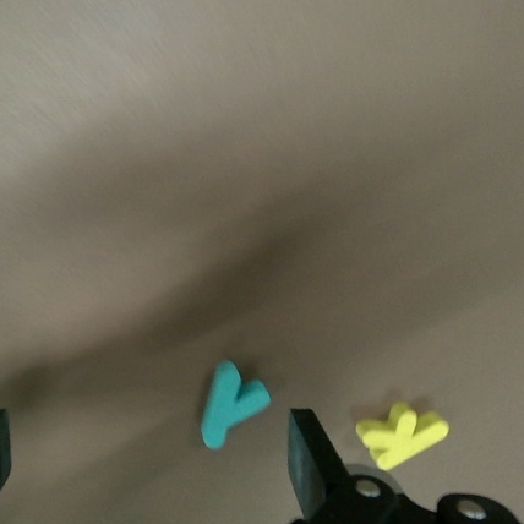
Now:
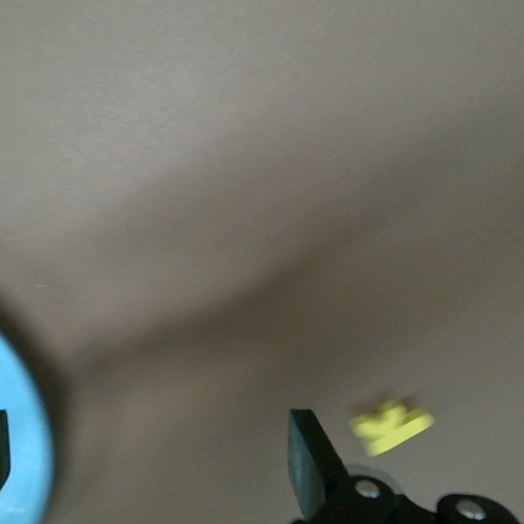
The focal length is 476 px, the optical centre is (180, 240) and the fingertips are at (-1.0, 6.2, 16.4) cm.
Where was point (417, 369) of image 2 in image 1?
[432, 364]
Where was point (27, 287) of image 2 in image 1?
out of view
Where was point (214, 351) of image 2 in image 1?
[176, 349]
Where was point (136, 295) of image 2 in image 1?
[68, 272]
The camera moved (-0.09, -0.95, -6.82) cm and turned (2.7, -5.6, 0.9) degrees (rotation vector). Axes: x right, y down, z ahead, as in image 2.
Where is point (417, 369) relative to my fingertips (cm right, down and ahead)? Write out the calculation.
In image 1: (432, 364)
Lens distortion: small
Without the rotation = (432, 364) rotated by (-2.7, 5.6, -0.9) degrees = (501, 392)
Parallax in x = 501 - 417 = 84 px
Pixels from centre = 501 - 180 = 321 px
Depth = (focal length * move right - pixels from centre * move ahead) / parallax = (476 * (-0.09) - 321 * (-6.82)) / 84 = (-42.84 - (-2189.22)) / 84 = 2146.38 / 84 = 25.6 cm
Right of the camera: about 12.9 cm
Down from the camera: about 7.0 cm
Offset = (right, down, depth) - fingertips = (12.9, 7.0, 25.6) - (-1.0, 6.2, 16.4) = (13.9, 0.8, 9.2) cm
Between the fingers? no
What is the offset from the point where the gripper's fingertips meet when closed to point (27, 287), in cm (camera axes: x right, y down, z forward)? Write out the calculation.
In image 1: out of view, so can't triangulate
Depth: about 25.0 cm
Right of the camera = (x - centre x) * depth / focal length = (27 - 180) * 25.0 / 476 = -8.0 cm
Down from the camera = (y - centre y) * depth / focal length = (287 - 240) * 25.0 / 476 = 2.5 cm
Offset = (right, down, depth) - fingertips = (-8.0, 2.5, 25.0) - (-1.0, 6.2, 16.4) = (-7.0, -3.7, 8.6) cm
Between the fingers? no
